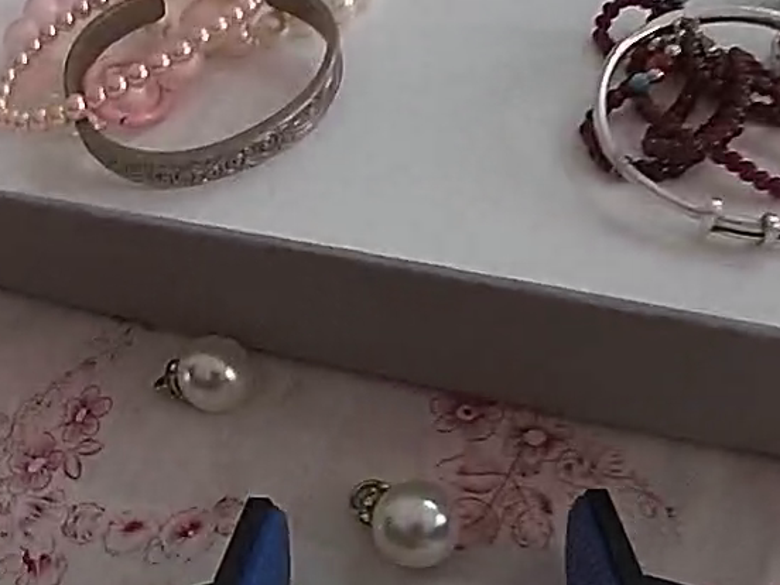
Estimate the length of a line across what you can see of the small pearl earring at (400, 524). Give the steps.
Real size ≈ 1.4 cm
Opposite edges: (362, 524), (455, 524)
Size in the image = 455 - 362 = 93 px
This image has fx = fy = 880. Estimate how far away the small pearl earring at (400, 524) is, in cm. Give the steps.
Depth = focal length * real size / size in the image = 880 * 1.4 / 93 = 13.2 cm
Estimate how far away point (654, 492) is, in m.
0.133
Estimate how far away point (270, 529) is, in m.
0.113
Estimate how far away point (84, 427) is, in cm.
14.9
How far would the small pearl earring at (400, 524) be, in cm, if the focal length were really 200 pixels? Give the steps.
Depth = focal length * real size / size in the image = 200 * 1.4 / 93 = 3.0 cm
